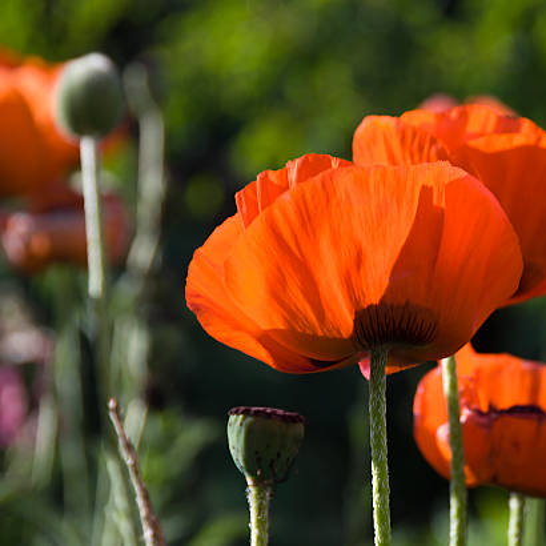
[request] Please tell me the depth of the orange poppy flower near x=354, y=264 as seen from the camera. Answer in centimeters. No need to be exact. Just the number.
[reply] 43
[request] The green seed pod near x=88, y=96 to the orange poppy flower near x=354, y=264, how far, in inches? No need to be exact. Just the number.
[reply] 9
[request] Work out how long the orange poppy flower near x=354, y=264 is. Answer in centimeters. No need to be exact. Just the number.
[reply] 9
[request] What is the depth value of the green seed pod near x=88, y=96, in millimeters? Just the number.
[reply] 621
